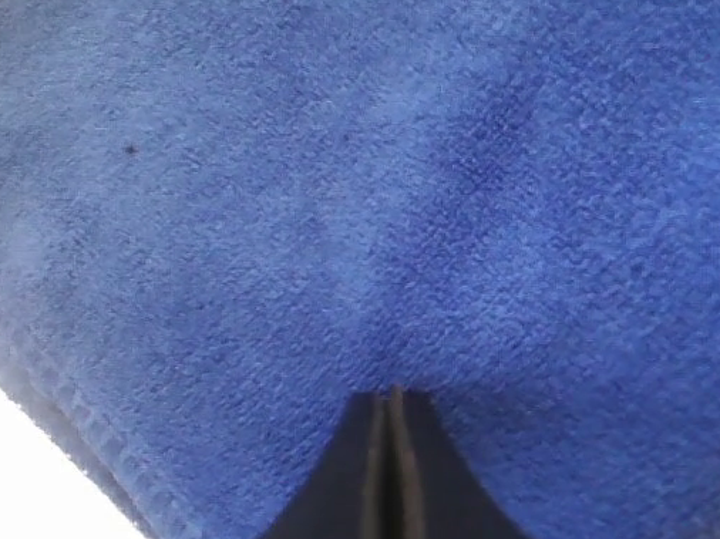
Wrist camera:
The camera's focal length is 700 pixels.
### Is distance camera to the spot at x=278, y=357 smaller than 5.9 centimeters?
No.

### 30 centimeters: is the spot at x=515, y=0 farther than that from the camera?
No.

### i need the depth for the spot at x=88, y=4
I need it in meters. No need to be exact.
~0.17 meters.

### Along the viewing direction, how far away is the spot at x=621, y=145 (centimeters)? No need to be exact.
~11 centimeters.

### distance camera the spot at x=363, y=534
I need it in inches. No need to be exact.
~3 inches.

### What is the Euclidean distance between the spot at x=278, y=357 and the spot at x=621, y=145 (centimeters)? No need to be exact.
~7 centimeters.

